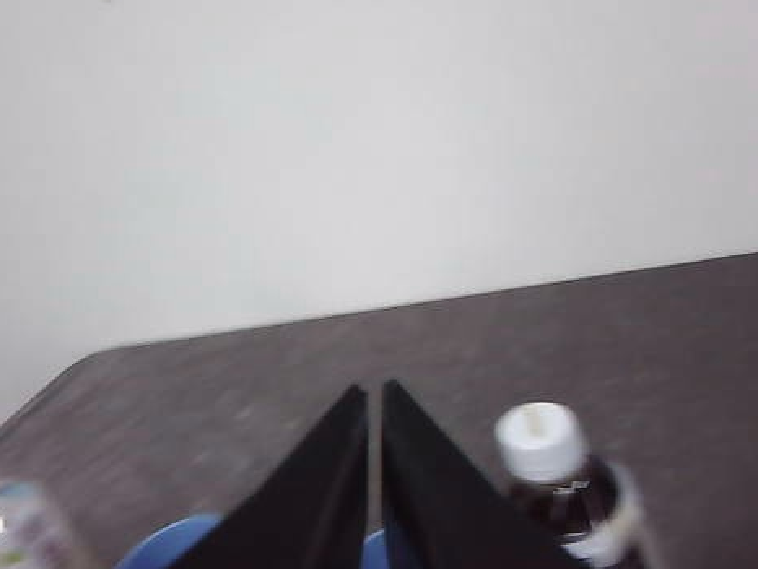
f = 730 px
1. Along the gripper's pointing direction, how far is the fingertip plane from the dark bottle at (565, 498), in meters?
0.131 meters
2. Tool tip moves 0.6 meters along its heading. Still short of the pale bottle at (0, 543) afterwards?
nope
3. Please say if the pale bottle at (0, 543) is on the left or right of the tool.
left
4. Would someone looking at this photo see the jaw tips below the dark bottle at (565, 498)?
nope
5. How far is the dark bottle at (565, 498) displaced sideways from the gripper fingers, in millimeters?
right 77 millimeters
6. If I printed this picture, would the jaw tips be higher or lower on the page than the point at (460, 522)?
higher
